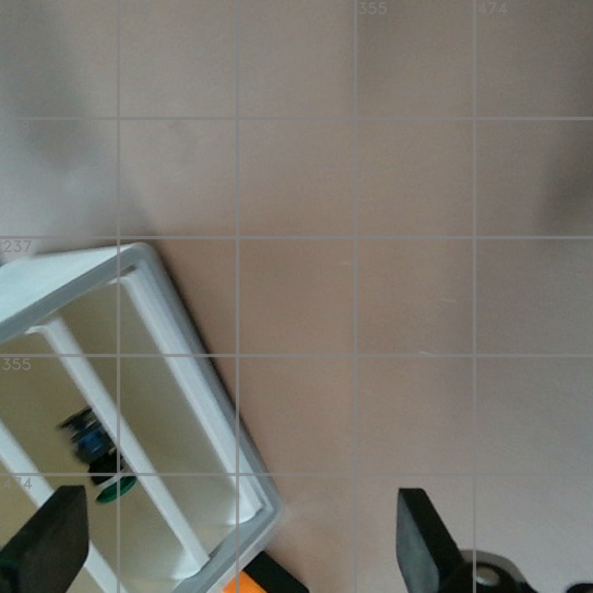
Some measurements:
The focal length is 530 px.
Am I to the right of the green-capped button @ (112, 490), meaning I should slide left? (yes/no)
Yes.
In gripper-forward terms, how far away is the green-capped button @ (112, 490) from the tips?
0.274 m.
